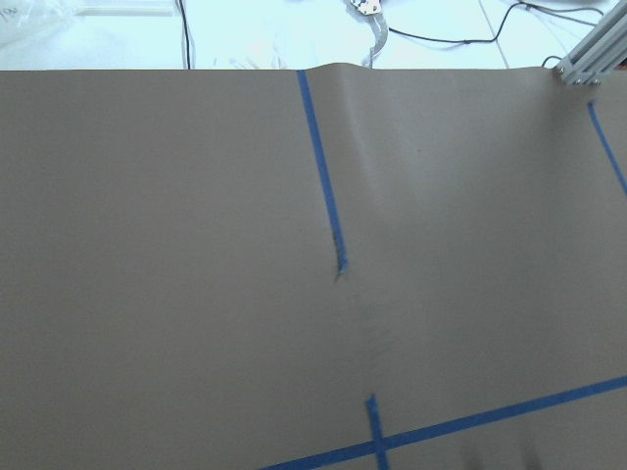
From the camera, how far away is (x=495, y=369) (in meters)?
0.44

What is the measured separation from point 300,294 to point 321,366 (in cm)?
6.8

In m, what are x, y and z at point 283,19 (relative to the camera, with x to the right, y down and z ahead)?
(-0.045, -0.323, 0.673)

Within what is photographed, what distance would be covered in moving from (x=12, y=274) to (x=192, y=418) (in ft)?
0.63

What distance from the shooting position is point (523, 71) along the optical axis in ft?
1.95

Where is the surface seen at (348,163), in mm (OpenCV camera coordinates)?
(37, -80, 486)

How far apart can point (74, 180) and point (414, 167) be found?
34.2 centimetres

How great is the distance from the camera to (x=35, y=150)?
41.8cm

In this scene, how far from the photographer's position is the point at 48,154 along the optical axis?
0.42 metres

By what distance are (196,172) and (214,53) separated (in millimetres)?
264

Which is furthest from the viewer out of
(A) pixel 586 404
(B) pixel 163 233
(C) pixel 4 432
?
(A) pixel 586 404

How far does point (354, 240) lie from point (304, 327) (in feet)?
0.33

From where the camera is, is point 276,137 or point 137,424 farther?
point 276,137

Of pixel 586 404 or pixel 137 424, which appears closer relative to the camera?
pixel 137 424

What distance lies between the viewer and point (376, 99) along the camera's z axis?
52.5 centimetres

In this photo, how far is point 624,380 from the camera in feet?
1.52

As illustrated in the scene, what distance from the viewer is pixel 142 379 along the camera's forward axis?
369mm

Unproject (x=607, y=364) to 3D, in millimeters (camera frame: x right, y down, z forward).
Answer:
(302, 131, 467)

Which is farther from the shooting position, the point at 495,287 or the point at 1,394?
the point at 495,287

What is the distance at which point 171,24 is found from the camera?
627mm

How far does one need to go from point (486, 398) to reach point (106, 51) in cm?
60.5

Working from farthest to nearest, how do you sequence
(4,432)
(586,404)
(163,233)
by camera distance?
(586,404)
(163,233)
(4,432)

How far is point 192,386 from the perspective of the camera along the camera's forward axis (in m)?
0.38
